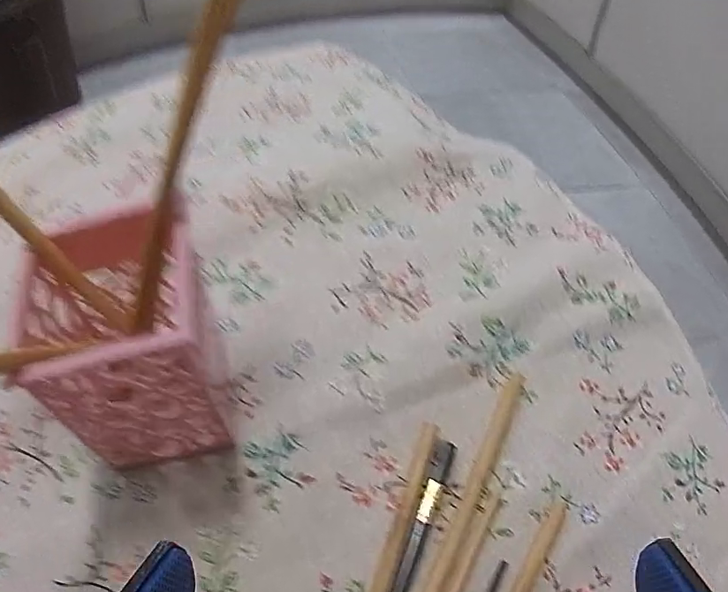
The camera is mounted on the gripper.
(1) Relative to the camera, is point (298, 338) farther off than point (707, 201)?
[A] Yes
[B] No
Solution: B
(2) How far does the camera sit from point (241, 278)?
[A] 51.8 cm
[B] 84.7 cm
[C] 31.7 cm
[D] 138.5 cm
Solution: C
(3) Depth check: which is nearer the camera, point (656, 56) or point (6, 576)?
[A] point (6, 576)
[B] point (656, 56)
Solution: A
